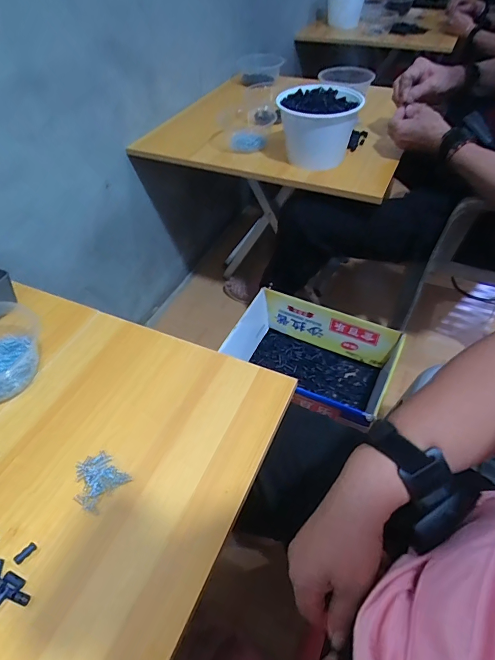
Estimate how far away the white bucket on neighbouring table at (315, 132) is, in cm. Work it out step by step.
Endpoints: (275, 102), (365, 102)
Physical span ~ 18.5 cm
Span in the image = 365 - 275 = 90 px
Focal length ~ 400 px
Depth = focal length * physical span / span in the image = 400 * 18.5 / 90 = 82.2 cm
